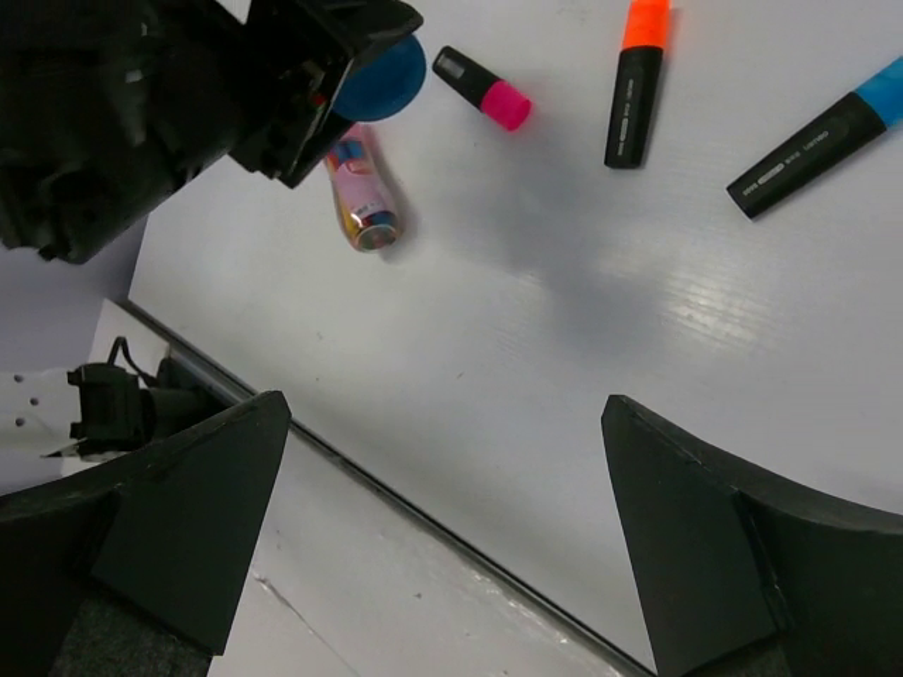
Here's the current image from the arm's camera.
Would you say the pink-capped highlighter is left or right of the gripper? Answer in JSON.
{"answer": "right"}

Going 20 cm along the direction the fingers point: short of the pink-capped highlighter still? Answer in JSON.
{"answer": true}

camera to the blue cap located at [882, 92] distance pls
(Unit: cm) Answer in JSON.
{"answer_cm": 26.9}

